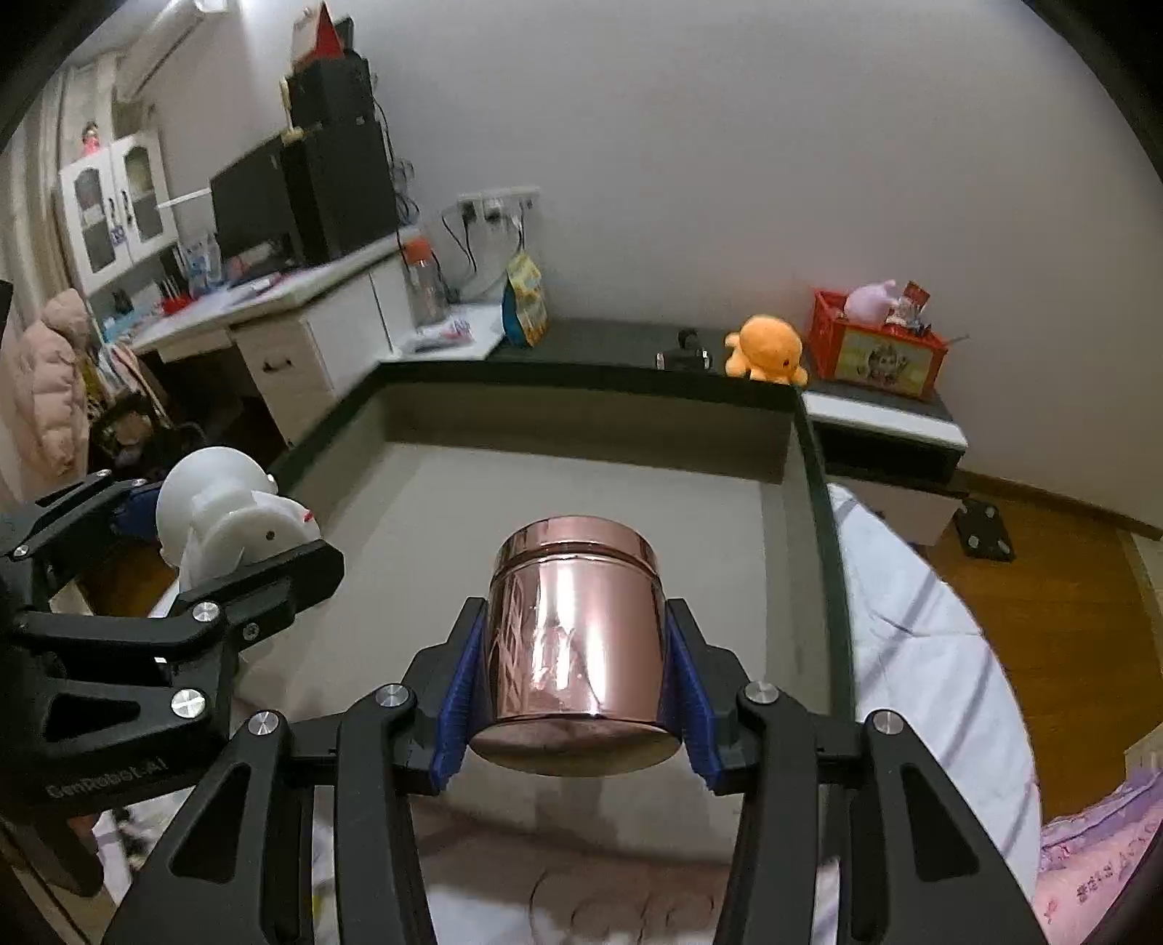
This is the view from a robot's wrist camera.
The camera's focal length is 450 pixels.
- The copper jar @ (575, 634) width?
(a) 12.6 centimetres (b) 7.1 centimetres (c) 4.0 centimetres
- c
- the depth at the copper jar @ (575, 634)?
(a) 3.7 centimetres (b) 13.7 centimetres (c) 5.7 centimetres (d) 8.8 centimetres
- d
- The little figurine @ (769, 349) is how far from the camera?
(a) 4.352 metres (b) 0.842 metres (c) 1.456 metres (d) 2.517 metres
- b
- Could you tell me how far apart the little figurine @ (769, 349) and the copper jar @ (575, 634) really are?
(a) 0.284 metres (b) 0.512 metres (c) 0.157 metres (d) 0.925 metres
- d
